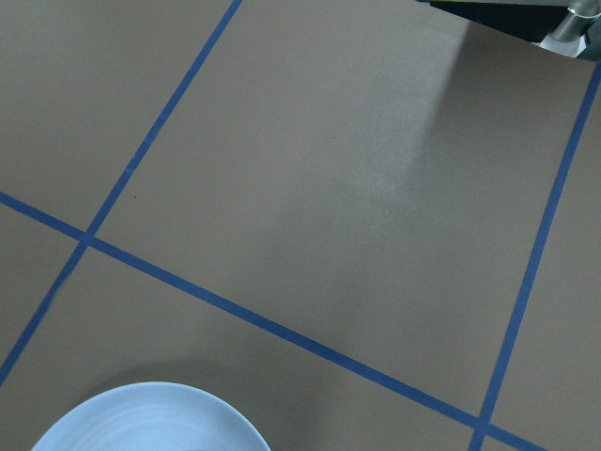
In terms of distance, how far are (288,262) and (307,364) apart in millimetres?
94

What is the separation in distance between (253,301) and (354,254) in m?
0.106

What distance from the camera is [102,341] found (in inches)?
15.52

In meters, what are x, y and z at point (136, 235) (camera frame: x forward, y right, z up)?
(0.422, -0.160, -0.011)

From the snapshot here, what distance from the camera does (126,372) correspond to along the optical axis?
387 millimetres

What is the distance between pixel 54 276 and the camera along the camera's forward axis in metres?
0.410

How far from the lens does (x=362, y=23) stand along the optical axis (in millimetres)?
492

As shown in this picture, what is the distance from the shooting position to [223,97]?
18.28 inches

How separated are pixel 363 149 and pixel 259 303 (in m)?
0.187

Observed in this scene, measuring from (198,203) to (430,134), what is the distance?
0.815 feet

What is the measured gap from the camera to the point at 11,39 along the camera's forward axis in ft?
1.585

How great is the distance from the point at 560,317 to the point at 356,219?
0.208 m

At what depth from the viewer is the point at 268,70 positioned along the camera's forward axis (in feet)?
1.553

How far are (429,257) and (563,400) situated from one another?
0.168m

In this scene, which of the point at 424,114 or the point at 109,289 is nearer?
the point at 109,289

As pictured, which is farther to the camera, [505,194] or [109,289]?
[505,194]

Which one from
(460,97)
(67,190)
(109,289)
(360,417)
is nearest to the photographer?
(360,417)

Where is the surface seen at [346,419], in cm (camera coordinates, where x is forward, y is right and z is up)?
(37.7, 3.9, -17.0)

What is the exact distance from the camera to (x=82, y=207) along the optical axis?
1.408ft

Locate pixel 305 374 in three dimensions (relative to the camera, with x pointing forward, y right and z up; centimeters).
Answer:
(38.7, 0.4, -13.4)

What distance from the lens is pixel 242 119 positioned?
45.7 centimetres

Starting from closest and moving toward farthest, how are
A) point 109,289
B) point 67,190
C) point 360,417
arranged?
point 360,417
point 109,289
point 67,190

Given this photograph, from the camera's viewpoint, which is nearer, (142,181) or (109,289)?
(109,289)
